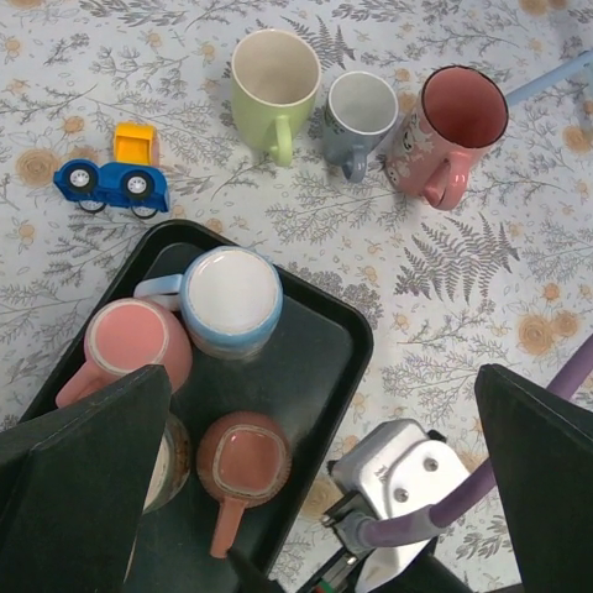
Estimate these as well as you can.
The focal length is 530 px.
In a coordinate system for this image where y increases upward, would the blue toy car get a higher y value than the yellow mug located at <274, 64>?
no
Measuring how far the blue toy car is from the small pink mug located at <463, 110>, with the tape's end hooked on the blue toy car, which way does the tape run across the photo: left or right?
right
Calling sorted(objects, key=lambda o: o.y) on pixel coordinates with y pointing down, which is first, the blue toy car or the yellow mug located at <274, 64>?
the yellow mug
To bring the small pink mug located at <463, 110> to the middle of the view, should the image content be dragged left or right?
left
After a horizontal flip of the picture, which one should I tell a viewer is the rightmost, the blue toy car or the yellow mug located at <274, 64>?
the blue toy car
